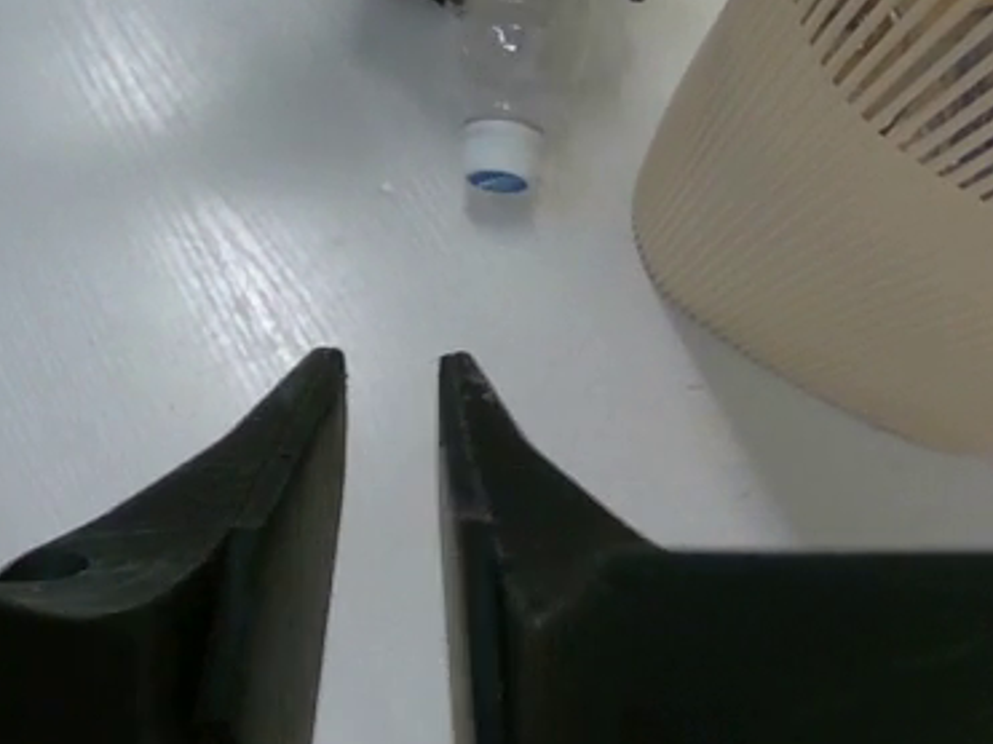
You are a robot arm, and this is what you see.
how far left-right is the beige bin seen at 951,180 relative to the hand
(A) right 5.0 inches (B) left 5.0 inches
A
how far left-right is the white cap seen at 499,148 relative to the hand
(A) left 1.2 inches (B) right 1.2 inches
B
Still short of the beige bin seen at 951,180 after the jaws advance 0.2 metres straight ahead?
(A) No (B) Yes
A
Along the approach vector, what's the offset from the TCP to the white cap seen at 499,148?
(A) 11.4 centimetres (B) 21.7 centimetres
B
